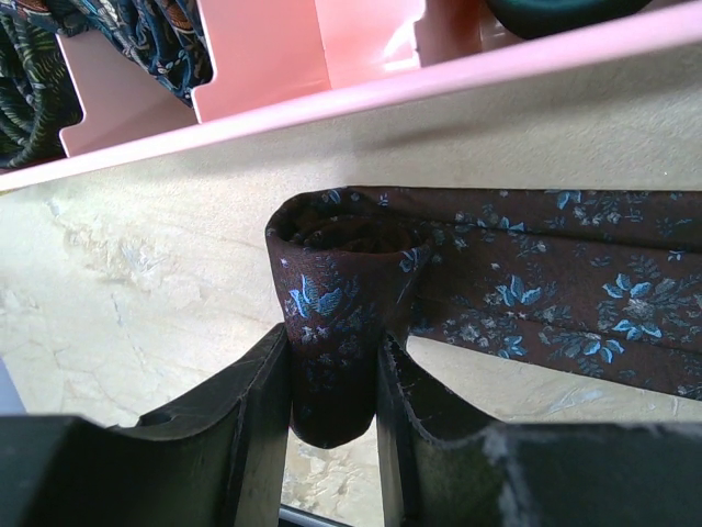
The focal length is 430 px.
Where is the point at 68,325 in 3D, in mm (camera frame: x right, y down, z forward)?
(-224, 45, 328)

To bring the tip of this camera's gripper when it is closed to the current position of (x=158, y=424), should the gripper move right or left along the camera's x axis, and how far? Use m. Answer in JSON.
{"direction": "left", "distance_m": 0.024}

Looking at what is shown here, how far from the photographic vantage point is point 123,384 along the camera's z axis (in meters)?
0.324

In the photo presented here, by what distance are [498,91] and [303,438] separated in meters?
0.133

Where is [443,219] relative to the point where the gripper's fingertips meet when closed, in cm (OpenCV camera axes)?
(4.2, -4.3, 1.9)

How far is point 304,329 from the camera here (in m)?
0.118

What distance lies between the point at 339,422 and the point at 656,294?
0.369 feet

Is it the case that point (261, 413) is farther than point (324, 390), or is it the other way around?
point (324, 390)

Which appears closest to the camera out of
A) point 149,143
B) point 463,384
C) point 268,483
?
point 268,483

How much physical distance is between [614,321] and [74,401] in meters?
0.414

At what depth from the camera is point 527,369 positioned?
0.594ft

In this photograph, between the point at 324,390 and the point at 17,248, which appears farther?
the point at 17,248

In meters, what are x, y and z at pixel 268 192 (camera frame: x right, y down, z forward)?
(-0.043, -0.036, 0.205)

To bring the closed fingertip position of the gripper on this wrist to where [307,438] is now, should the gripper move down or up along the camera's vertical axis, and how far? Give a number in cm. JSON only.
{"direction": "down", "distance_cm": 2.8}

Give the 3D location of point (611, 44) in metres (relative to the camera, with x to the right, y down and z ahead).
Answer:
(0.039, -0.034, 0.065)

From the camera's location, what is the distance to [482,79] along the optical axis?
0.245 ft

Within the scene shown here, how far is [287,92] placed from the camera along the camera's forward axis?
0.144 metres

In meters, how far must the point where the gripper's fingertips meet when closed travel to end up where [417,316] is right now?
0.053

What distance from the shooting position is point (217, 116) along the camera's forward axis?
0.372 ft

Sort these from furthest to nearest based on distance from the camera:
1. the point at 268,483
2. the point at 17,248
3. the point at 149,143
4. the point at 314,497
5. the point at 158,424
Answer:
the point at 17,248, the point at 314,497, the point at 149,143, the point at 268,483, the point at 158,424

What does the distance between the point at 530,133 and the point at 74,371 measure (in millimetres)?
381

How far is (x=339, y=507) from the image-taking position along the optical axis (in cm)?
26.7

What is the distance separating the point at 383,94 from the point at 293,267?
5.1 cm

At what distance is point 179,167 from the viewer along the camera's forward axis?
22.4 centimetres

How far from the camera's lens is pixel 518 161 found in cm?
15.4

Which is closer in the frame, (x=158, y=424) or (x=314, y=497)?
(x=158, y=424)

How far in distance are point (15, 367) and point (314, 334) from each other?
42.0 centimetres
